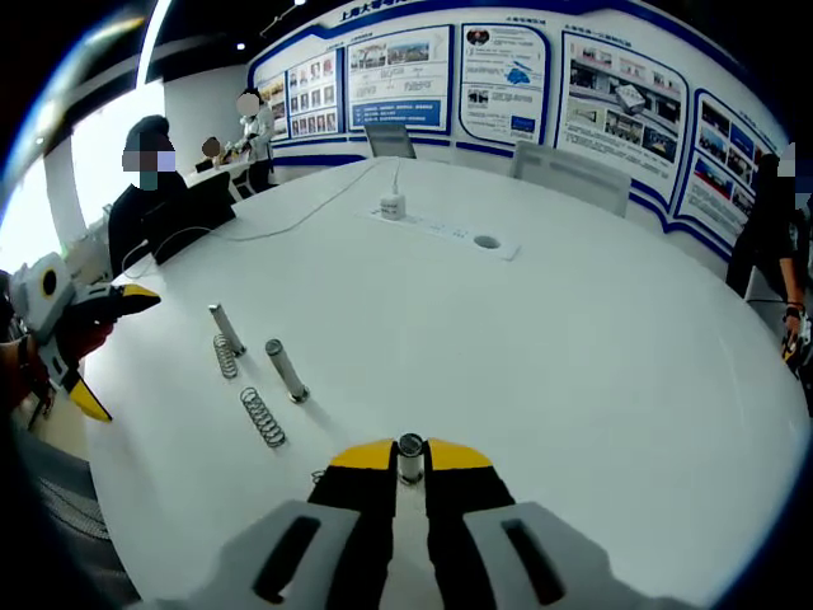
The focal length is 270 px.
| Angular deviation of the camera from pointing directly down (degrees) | 50 |
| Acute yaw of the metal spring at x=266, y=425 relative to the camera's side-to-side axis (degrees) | 44 |
